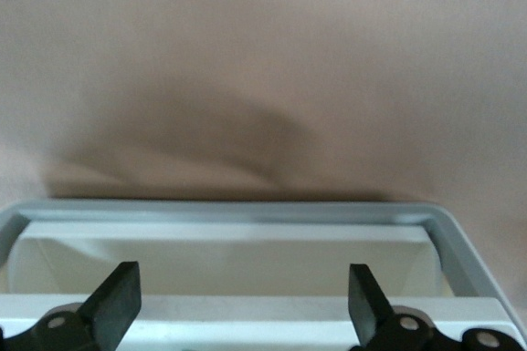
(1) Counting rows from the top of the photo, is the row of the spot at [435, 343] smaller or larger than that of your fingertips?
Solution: larger
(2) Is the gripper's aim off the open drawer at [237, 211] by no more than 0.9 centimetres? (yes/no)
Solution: no
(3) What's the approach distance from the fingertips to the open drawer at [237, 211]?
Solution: 0.059 metres
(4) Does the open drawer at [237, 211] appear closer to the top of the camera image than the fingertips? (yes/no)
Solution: yes
